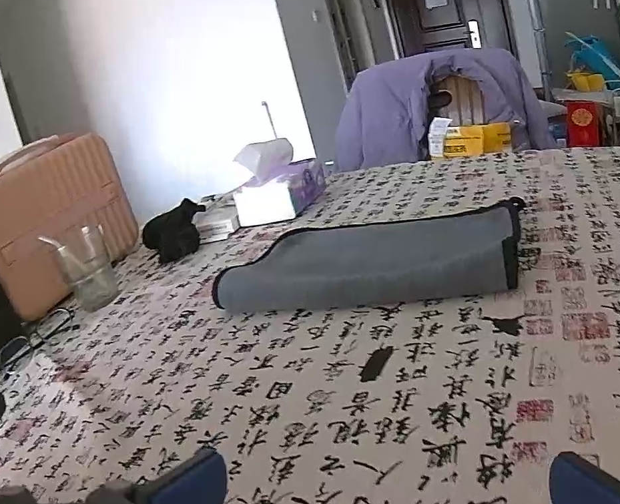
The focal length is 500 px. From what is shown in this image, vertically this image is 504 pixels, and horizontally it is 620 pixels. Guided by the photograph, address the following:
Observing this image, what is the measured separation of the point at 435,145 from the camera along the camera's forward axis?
3.567 ft

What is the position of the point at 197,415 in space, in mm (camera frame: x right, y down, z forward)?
(-90, 123, 364)

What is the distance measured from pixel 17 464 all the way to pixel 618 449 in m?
0.49

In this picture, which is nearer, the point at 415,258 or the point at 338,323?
the point at 338,323

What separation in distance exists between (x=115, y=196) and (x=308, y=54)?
2707mm

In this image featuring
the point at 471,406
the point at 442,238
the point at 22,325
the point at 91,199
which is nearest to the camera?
the point at 471,406

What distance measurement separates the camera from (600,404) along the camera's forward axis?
24.5 cm

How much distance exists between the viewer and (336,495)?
25.2 centimetres

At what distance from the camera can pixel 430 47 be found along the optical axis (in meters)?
4.72

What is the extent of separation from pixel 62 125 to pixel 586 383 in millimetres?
4664

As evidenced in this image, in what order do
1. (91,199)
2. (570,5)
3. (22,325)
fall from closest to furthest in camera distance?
(22,325)
(91,199)
(570,5)

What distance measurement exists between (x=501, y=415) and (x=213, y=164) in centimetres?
349.3

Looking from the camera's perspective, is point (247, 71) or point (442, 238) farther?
point (247, 71)

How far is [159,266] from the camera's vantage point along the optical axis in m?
0.77

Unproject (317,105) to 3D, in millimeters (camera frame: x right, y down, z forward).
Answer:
(26, -1016, 3334)

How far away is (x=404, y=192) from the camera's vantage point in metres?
0.74

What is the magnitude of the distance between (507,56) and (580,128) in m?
0.96

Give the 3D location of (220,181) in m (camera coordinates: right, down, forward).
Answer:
(-0.664, -0.530, 3.616)

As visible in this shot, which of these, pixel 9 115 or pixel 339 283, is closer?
pixel 339 283

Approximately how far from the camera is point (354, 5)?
164.12 inches

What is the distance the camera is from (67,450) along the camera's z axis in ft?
1.23

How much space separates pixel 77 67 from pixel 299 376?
4229 mm

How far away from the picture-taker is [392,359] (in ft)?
1.17
